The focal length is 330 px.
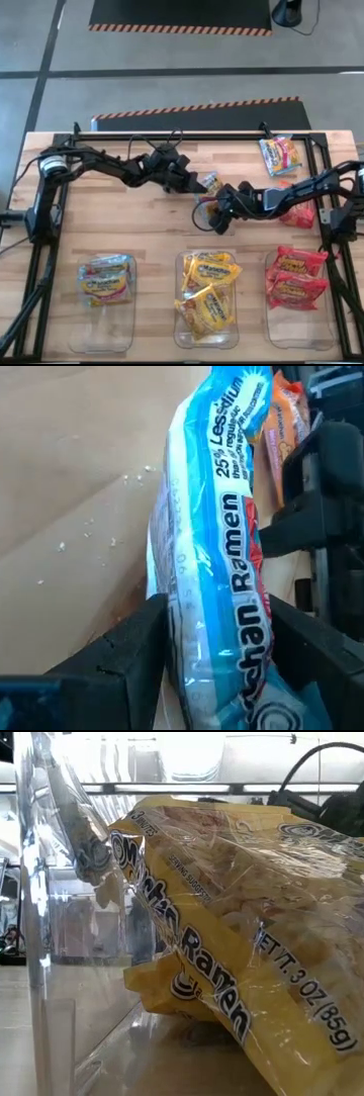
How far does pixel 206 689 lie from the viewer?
7.0 centimetres

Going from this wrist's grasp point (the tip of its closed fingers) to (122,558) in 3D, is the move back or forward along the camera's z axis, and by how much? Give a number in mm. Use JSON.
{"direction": "forward", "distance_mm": 29}

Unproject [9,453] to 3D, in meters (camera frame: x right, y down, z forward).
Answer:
(-0.052, -0.029, 0.099)

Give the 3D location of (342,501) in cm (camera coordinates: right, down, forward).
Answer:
(8.4, -2.5, 17.0)

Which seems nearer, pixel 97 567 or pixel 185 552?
pixel 185 552

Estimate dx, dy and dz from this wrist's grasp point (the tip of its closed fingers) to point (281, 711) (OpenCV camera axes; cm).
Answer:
(1.2, 1.6, -3.7)

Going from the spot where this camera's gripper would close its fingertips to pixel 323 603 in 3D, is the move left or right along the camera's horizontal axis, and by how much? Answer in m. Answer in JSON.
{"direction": "right", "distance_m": 0.061}

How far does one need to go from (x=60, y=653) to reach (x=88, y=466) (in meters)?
0.069

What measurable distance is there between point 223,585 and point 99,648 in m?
0.030

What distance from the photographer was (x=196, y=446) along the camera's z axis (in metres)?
0.084

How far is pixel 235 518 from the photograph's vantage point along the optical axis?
0.080 metres

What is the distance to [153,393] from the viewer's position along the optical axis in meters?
0.165

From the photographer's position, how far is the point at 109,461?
0.135m

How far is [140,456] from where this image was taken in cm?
15.4

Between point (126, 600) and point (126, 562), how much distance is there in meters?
0.016

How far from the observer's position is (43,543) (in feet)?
0.351

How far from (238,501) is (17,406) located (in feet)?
0.248

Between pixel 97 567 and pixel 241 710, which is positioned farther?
pixel 97 567

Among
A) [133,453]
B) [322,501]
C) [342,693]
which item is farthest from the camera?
[322,501]

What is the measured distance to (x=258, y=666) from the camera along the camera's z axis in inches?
2.87

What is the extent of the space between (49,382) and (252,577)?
0.096m

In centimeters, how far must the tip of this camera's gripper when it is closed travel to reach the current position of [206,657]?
3.9

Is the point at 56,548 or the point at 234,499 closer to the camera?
the point at 234,499

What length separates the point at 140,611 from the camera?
0.298 feet

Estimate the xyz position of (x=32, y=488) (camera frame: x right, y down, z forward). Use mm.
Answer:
(-48, -19, 105)

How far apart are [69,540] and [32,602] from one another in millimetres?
25

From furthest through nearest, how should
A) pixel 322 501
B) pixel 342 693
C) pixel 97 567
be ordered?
pixel 322 501 > pixel 97 567 > pixel 342 693
